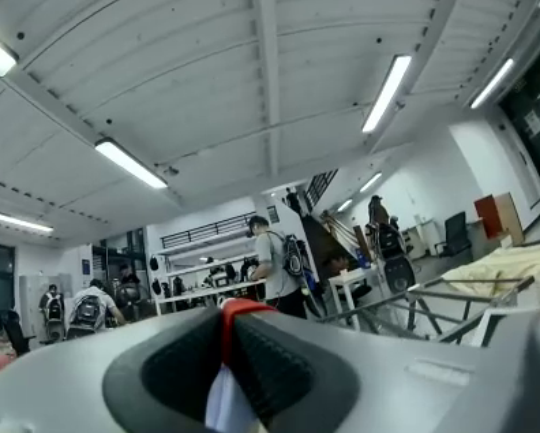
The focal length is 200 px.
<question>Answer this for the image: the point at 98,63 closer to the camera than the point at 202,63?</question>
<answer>Yes.</answer>
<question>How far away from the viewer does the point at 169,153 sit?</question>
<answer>~2.44 meters.</answer>
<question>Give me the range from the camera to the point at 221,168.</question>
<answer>~3.27 meters.</answer>
